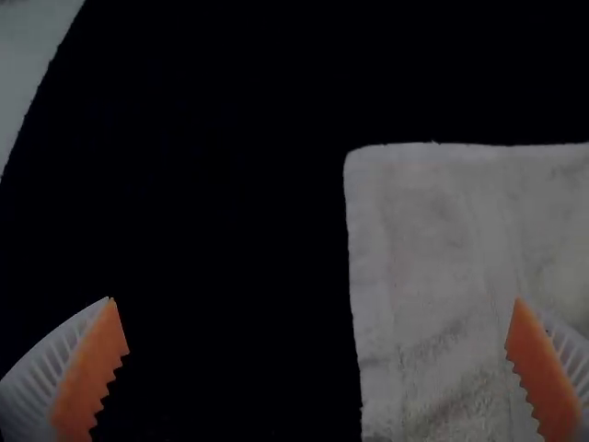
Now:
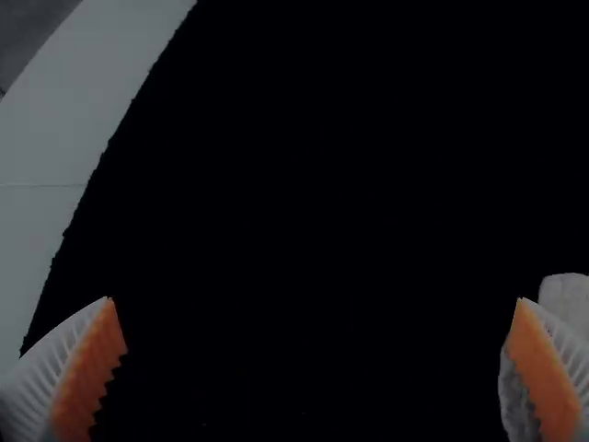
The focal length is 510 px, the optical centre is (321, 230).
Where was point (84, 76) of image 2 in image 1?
out of view
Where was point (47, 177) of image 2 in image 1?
out of view
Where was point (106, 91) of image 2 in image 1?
out of view
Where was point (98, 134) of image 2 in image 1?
out of view
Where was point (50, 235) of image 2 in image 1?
out of view
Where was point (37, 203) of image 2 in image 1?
out of view
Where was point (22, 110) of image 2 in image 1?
out of view
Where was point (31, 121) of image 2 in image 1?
out of view
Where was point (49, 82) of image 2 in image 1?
out of view
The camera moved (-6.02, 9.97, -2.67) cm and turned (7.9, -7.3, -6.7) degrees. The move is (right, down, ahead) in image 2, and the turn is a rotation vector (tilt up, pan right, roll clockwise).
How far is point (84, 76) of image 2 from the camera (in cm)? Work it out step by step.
Same point in image 1: out of view, so can't triangulate
Depth ~ 38.7 cm
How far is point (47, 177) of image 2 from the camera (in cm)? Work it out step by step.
Same point in image 1: out of view, so can't triangulate
Depth ~ 31.4 cm
